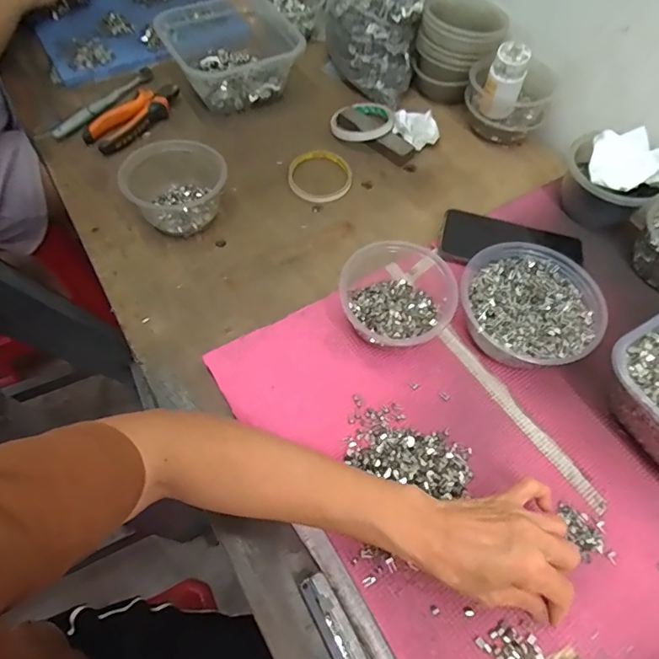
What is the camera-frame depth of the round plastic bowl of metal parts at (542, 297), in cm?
48.4
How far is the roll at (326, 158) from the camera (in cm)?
62.3
